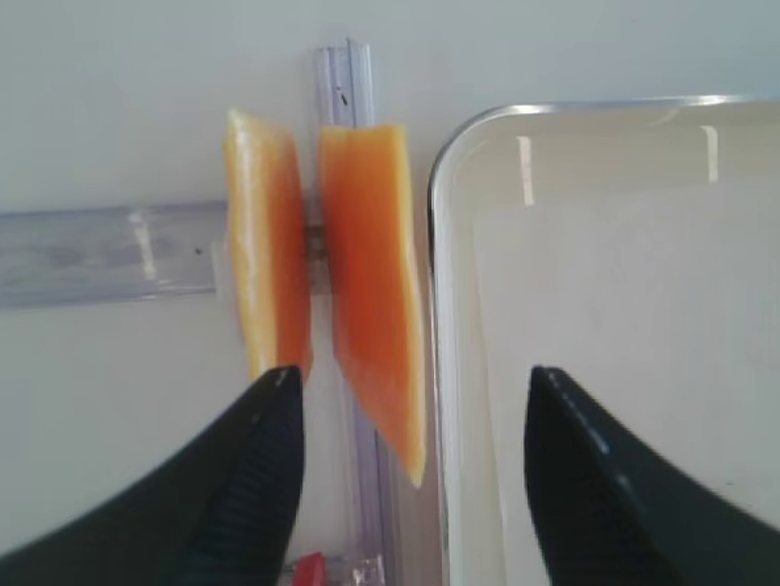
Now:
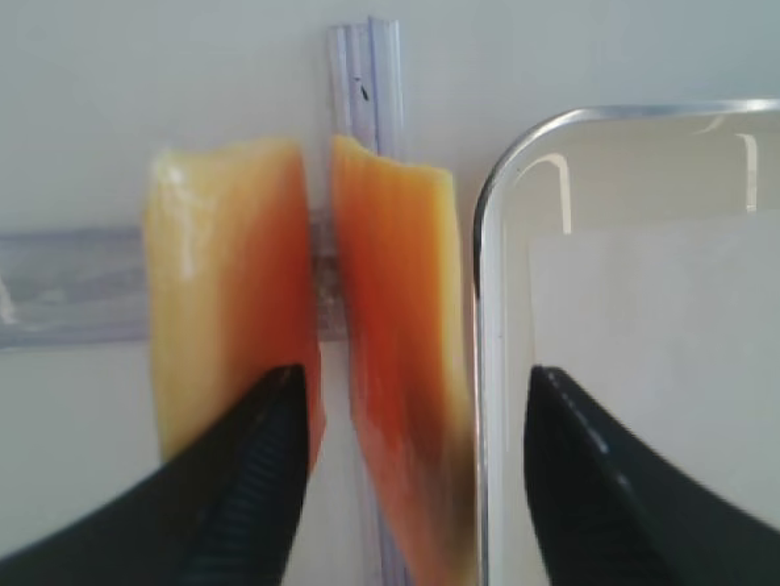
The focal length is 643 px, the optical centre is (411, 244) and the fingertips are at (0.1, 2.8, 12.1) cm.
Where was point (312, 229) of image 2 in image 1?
[304, 204]
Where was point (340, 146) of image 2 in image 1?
[326, 133]
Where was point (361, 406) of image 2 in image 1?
[342, 344]
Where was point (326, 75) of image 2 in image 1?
[314, 85]
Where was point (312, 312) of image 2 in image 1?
[304, 272]
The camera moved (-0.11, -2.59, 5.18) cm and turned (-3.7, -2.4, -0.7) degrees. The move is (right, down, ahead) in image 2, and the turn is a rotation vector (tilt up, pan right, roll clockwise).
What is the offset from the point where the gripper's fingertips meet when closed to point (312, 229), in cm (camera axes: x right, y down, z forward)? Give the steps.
In image 1: (304, 204)
Lens distortion: small
Without the rotation = (304, 204) rotated by (3.7, 2.4, 0.7) degrees = (332, 161)
Shift in y = 161 − 229 = -68 px
Pixels from centre = 161 − 244 = -83 px
Depth = (focal length × move down − pixels from centre × move ahead) / shift = (643 × (-2.59) − (-83) × 5.18) / (-68) = (-1665.37 − (-429.94)) / (-68) = -1235.43 / (-68) = 18.2 cm
Right of the camera = (x − centre x) × depth / focal length = (312 − 411) × 18.2 / 643 = -2.8 cm
Down from the camera = (y − centre y) × depth / focal length = (229 − 244) × 18.2 / 643 = -0.4 cm
From the fingertips = (right, down, depth) − fingertips = (-2.8, -0.4, 18.2) − (0.1, 2.8, 12.1) = (-2.9, -3.2, 6.1) cm
Between the fingers? no
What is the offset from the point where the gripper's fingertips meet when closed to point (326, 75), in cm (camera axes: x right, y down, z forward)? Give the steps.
In image 1: (314, 85)
Lens distortion: small
Without the rotation = (314, 85) rotated by (3.7, 2.4, 0.7) degrees = (342, 40)
Shift in y = 40 − 75 = -35 px
Pixels from centre = 40 − 244 = -204 px
Depth = (focal length × move down − pixels from centre × move ahead) / shift = (643 × (-2.59) − (-204) × 5.18) / (-35) = (-1665.37 − (-1056.72)) / (-35) = -608.65 / (-35) = 17.4 cm
Right of the camera = (x − centre x) × depth / focal length = (326 − 411) × 17.4 / 643 = -2.3 cm
Down from the camera = (y − centre y) × depth / focal length = (75 − 244) × 17.4 / 643 = -4.6 cm
From the fingertips = (right, down, depth) − fingertips = (-2.3, -4.6, 17.4) − (0.1, 2.8, 12.1) = (-2.4, -7.4, 5.3) cm
Between the fingers? no
